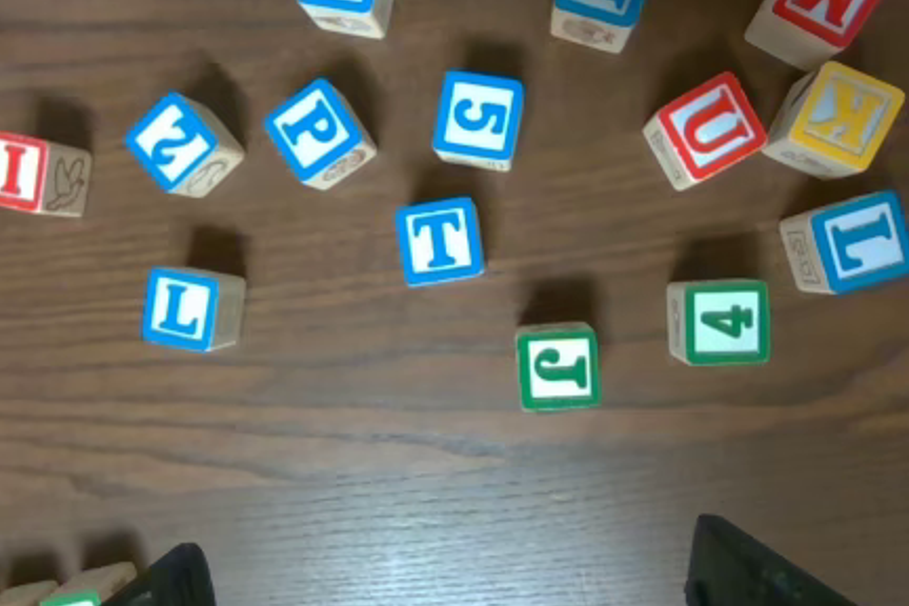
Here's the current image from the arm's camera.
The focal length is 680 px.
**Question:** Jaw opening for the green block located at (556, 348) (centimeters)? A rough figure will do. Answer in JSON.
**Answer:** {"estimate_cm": 3}

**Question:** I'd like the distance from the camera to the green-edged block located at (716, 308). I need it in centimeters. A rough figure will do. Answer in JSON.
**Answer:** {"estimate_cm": 25}

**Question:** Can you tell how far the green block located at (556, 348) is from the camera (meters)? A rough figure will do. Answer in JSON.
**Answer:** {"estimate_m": 0.26}

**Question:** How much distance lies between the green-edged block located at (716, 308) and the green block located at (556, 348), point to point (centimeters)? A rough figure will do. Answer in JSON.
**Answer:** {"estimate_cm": 6}

